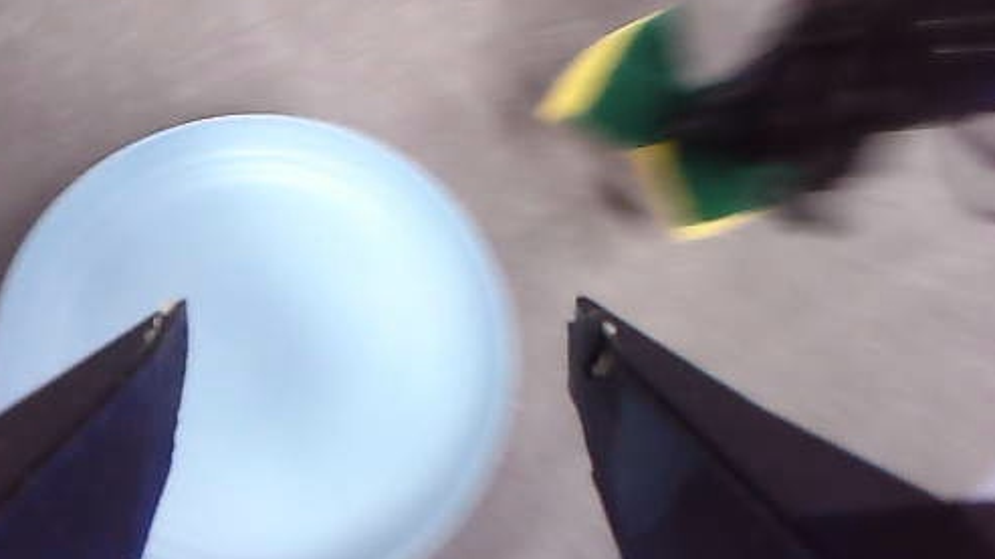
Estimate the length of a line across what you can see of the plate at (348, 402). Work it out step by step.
Real size: about 20.3 cm
Edges: (107, 158), (422, 557)
Size in pixels = sqrt((422 - 107)^2 + (557 - 158)^2) = 508 px
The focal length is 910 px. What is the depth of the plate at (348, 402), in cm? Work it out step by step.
Distance = focal length * real size / size in pixels = 910 * 20.3 / 508 = 36.4 cm
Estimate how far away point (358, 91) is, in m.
0.463
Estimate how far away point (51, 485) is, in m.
0.088
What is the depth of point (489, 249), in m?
0.431
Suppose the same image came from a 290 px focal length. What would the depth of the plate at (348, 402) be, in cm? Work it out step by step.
Distance = focal length * real size / size in pixels = 290 * 20.3 / 508 = 11.6 cm
